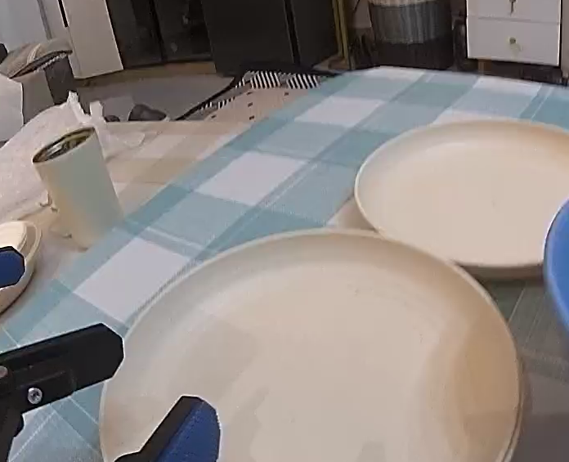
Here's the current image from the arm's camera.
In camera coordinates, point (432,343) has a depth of 0.260 metres.
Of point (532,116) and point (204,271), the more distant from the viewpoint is point (532,116).
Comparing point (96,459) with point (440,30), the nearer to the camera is point (96,459).
